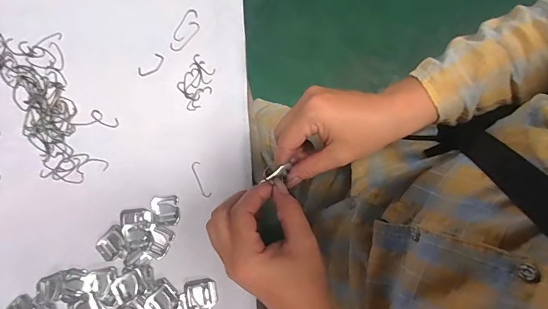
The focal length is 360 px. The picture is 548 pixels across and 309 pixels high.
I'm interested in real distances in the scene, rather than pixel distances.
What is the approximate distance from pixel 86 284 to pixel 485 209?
0.401 meters

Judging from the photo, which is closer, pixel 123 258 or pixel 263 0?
pixel 123 258

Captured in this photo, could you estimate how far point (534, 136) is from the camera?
233mm

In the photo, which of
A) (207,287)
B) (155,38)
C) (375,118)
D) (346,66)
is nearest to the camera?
(375,118)

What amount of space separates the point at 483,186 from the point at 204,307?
305 mm

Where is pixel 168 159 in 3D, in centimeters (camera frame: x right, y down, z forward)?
(-12.6, 0.6, 42.4)

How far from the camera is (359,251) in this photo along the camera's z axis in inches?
13.27

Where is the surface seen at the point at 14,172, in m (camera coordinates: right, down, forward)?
(-0.311, 0.022, 0.423)

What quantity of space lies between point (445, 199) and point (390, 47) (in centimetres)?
113.4

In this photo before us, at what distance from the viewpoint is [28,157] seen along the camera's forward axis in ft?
1.396

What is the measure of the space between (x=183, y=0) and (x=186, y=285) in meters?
0.349

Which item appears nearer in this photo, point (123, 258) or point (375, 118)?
point (375, 118)

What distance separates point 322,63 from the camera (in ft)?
4.014

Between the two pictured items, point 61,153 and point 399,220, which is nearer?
point 399,220

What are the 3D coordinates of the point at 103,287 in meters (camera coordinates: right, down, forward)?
(-0.190, 0.148, 0.396)

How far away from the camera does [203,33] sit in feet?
1.481

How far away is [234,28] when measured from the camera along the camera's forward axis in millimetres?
448

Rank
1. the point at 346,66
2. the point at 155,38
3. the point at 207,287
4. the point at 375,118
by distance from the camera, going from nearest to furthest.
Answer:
the point at 375,118
the point at 207,287
the point at 155,38
the point at 346,66

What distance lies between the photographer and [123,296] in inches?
15.45

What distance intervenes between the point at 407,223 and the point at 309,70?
0.983m

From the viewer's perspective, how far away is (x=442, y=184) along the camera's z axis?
0.935ft

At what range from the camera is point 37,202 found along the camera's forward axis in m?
0.416

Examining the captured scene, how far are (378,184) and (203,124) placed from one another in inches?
8.48
